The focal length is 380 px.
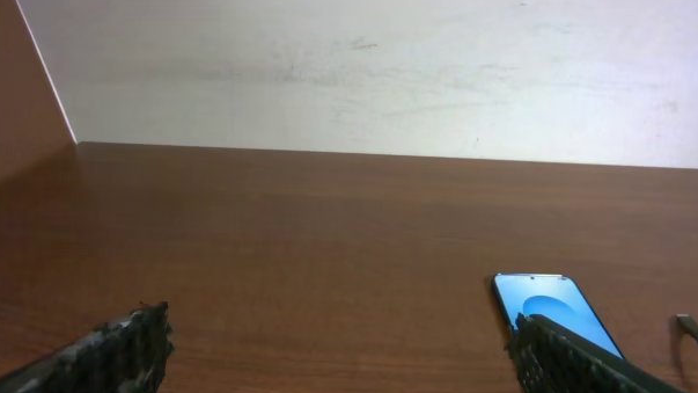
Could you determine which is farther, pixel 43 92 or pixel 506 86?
pixel 43 92

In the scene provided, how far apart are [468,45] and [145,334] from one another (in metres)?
0.558

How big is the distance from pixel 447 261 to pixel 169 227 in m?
0.319

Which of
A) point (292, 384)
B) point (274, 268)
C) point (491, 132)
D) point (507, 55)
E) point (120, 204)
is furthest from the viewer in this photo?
point (491, 132)

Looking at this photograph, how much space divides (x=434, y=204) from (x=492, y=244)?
9.8cm

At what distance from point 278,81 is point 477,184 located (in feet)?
1.122

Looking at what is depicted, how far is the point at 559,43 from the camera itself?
20.47 inches

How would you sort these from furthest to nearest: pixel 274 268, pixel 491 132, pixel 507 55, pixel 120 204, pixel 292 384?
pixel 491 132 > pixel 507 55 > pixel 120 204 > pixel 274 268 > pixel 292 384

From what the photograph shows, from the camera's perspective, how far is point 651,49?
1.673ft

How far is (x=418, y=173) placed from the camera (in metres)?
0.568

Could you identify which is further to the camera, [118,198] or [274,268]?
[118,198]

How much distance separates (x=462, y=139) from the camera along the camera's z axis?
60.3 cm

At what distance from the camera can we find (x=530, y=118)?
575 mm

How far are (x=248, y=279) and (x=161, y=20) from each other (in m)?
0.447

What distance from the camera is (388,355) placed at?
29.0 cm

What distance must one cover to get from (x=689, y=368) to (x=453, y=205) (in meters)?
0.266

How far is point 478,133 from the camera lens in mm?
596

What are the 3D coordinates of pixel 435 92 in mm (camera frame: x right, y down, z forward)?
(132, -159, 573)

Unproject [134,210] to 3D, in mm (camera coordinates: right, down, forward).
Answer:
(-273, 18, 476)

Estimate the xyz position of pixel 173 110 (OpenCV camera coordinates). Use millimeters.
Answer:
(-300, -146, 639)

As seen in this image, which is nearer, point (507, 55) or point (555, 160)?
point (507, 55)

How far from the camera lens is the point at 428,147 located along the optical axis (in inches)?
24.28

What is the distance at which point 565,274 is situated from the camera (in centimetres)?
37.1
